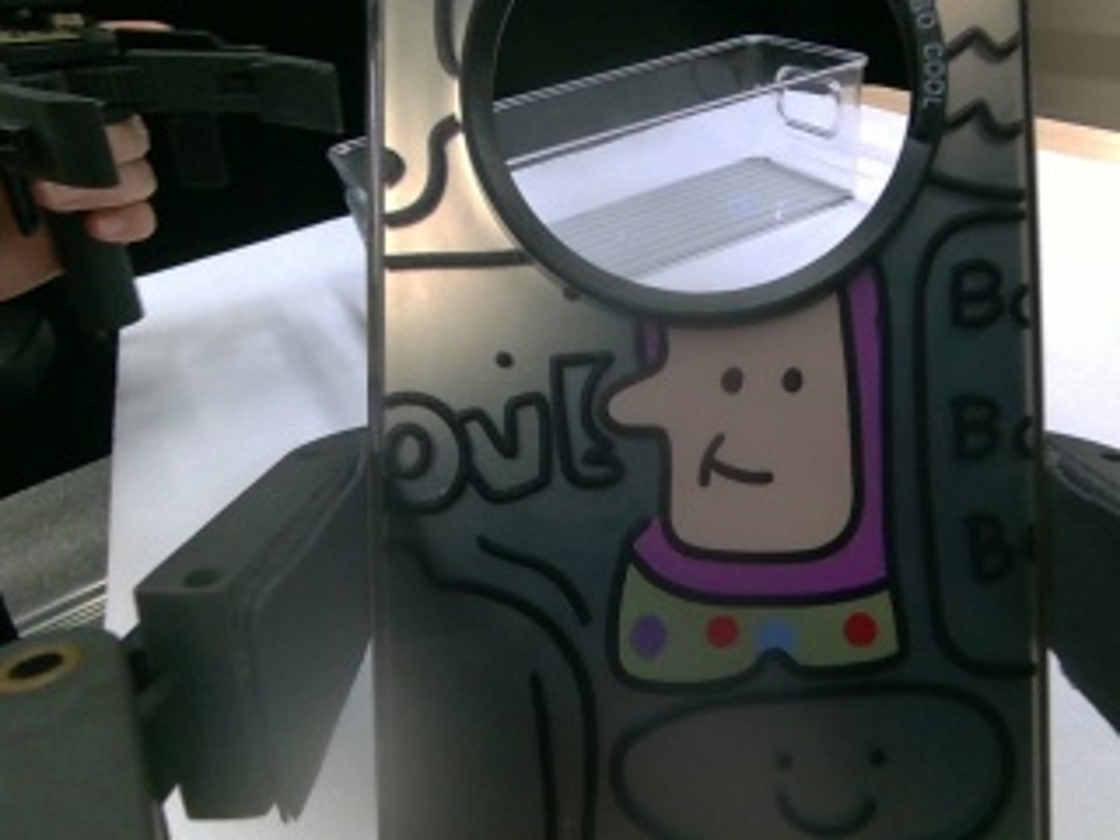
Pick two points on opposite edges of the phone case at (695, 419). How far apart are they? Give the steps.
True size ~ 6.7 cm
Endpoints: (374, 425), (1039, 414)
Size in the image = sqrt((1039 - 374)**2 + (425 - 414)**2) = 665 px
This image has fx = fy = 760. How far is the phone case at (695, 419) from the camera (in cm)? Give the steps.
Distance = focal length * true size / size in the image = 760 * 6.7 / 665 = 7.7 cm
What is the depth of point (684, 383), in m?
0.076
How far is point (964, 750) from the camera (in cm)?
7.5
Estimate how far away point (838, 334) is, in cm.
7.6
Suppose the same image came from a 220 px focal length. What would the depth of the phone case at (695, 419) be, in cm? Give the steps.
Distance = focal length * true size / size in the image = 220 * 6.7 / 665 = 2.2 cm
